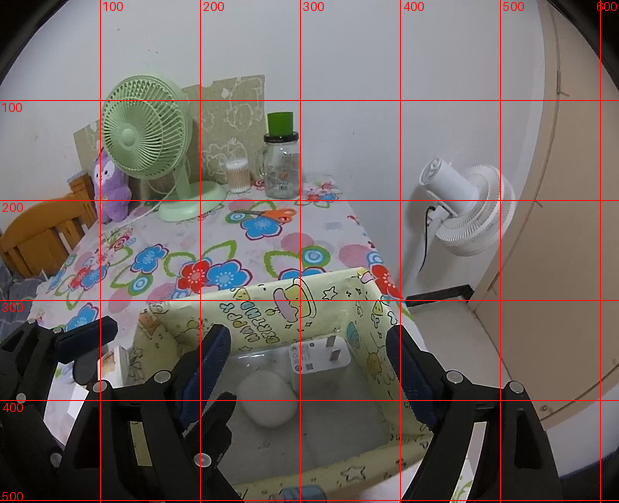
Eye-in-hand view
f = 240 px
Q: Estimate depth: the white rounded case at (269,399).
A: ~18 centimetres.
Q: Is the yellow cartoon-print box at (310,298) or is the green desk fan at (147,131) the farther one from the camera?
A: The green desk fan.
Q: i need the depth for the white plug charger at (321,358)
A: ~17 centimetres.
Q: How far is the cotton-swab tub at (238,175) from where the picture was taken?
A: ~51 centimetres.
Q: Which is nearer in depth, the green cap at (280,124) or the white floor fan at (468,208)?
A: The green cap.
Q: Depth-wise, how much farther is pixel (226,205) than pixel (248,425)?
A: ~31 centimetres.
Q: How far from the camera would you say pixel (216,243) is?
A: ~39 centimetres.
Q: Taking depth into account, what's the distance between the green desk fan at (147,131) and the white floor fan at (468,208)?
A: ~73 centimetres.
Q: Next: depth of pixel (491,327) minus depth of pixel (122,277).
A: ~64 centimetres.
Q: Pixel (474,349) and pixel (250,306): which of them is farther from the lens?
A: Pixel (474,349).
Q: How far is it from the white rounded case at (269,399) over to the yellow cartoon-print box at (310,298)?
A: ~9 centimetres.
